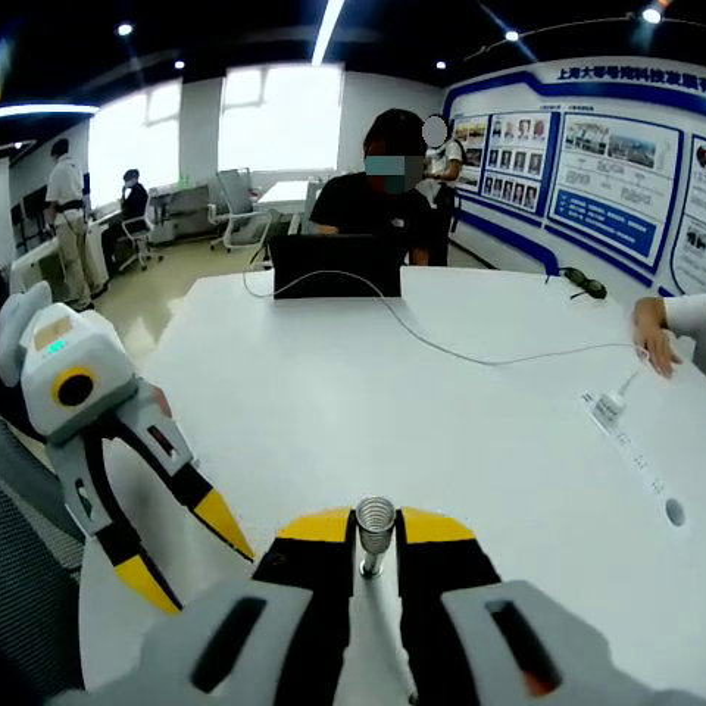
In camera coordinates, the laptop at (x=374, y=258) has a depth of 49.8 cm.
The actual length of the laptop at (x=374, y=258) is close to 21.6 cm.
